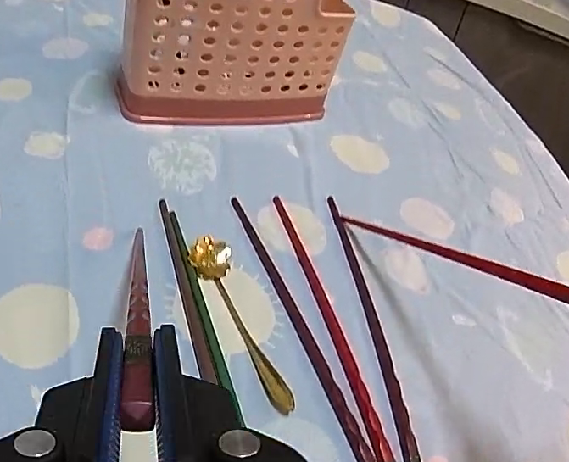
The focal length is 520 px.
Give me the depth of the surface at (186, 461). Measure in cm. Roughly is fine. 7 cm.
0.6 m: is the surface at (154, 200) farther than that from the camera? No.
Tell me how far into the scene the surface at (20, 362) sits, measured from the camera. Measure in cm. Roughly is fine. 24 cm.
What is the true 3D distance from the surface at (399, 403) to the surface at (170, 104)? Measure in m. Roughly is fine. 0.28 m.
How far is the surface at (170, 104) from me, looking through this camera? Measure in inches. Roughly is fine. 16 in.
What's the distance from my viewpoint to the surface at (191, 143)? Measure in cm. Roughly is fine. 39 cm.
